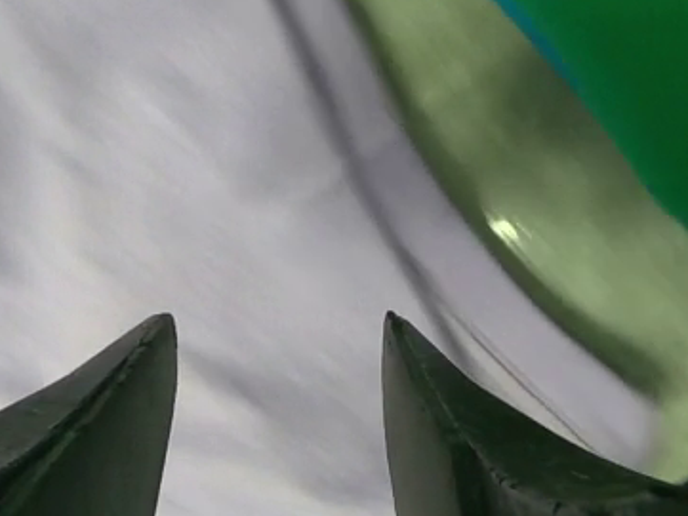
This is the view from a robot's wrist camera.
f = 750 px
Q1. How far away from the viewer does pixel (x=559, y=353) sit?
A1. 187 millimetres.

Q2. distance camera pixel (x=27, y=147)
A2. 198 millimetres.

Q3. What's the distance from my viewpoint to pixel (x=546, y=366)?
A3. 190 millimetres.

Q4. How far is pixel (x=546, y=126) from where the picture was taken?
A4. 164 millimetres.

Q5. From where the camera sits, does pixel (x=406, y=214) lie nearer than pixel (x=252, y=503)?
A5. Yes.

Q6. what is distance between pixel (x=546, y=366) and pixel (x=406, y=214)
A6. 52 millimetres.

